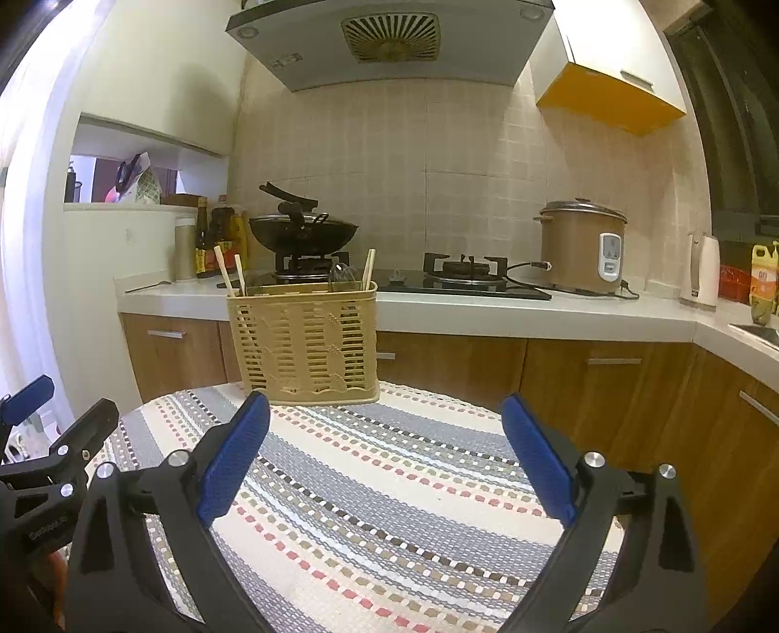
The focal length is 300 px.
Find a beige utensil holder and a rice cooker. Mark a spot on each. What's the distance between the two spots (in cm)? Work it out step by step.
Beige utensil holder: pixel (304, 341), depth ≈ 34.5 cm
Rice cooker: pixel (583, 236), depth ≈ 63.6 cm
Gap in the image plane ≈ 64.9 cm
Depth gap = 63.6 − 34.5 = 29.1 cm
Straight-line distance = √(gap in the image plane² + depth gap²) = √(64.9² + 29.1²) = 71.1 cm
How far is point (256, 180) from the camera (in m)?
1.046
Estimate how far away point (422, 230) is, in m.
1.021
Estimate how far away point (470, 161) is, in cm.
93.9
